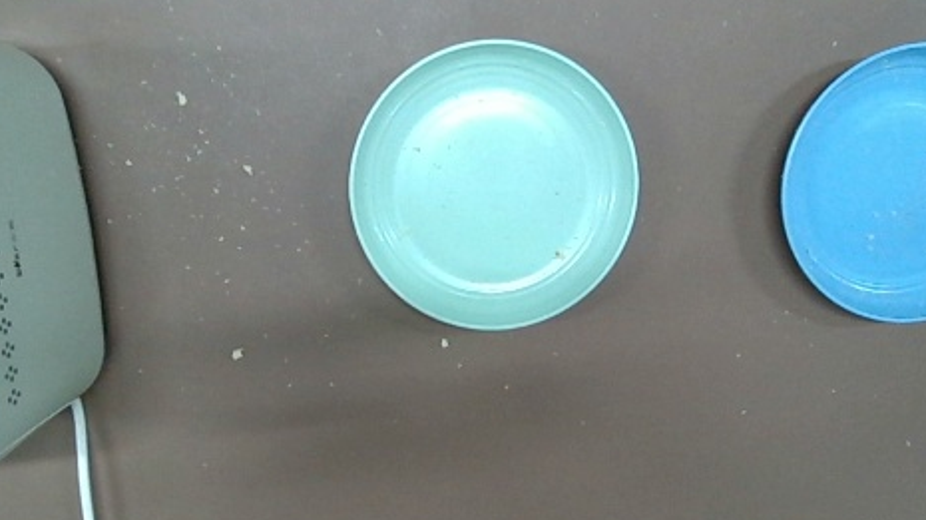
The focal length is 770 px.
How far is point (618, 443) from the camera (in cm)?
59.1
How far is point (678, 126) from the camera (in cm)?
55.2
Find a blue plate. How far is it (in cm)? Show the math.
Pixel: (917, 178)
Edge pixels: (918, 44), (918, 319)
Apparent size = 319 - 44 = 275 px
Actual size ≈ 19.7 cm
Distance from the camera = focal length · actual size / apparent size = 770 · 19.7 / 275 = 55.2 cm
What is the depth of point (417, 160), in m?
0.543
